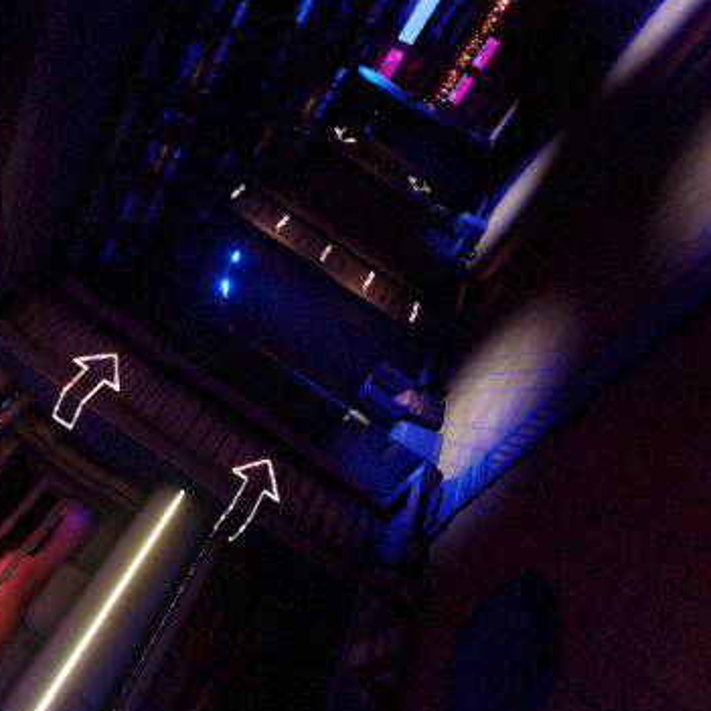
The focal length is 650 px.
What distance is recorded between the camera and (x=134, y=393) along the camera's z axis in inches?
515

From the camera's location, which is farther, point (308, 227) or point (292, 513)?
point (308, 227)

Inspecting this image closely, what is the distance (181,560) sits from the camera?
1190 centimetres

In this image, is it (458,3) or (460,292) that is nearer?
(460,292)

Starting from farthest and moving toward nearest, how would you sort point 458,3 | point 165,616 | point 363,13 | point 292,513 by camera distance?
point 458,3
point 363,13
point 292,513
point 165,616

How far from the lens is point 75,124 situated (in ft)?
33.7

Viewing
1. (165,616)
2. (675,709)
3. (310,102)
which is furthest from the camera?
(310,102)

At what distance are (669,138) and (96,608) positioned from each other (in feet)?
45.4

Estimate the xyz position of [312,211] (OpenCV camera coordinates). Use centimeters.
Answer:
(-157, -512, 2222)

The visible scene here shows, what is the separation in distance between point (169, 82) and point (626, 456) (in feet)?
34.6

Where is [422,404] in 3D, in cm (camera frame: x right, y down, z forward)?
(150, 105, 1598)

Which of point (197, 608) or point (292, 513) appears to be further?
point (292, 513)

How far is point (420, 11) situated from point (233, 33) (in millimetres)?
32047

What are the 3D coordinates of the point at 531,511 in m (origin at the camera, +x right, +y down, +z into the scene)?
(2.44, 2.14, 9.92)

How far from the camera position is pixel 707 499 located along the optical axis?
701cm

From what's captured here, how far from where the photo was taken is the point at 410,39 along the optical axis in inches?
1564

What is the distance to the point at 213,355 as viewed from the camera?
15216 millimetres

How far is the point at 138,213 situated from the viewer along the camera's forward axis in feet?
45.0

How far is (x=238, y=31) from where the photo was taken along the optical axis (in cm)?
1107

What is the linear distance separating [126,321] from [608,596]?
1048cm

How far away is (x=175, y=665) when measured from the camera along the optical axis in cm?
1166

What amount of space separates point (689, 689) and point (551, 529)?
10.5ft

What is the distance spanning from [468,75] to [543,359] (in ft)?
155
